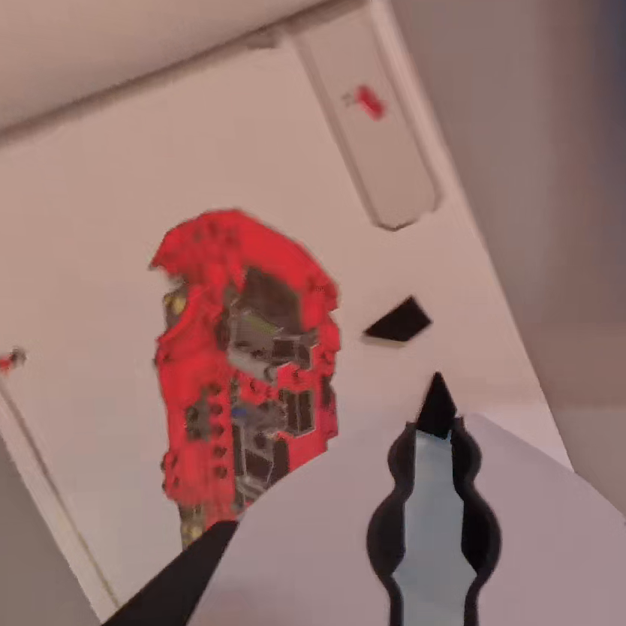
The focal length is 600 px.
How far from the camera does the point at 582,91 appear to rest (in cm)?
14.3

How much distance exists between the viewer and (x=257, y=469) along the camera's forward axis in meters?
0.152

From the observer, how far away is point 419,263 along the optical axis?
0.148 metres

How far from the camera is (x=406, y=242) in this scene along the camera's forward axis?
0.488ft

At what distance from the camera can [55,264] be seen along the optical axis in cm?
16.6

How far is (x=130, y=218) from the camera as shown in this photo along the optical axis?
163 millimetres

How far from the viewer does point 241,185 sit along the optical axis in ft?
0.519
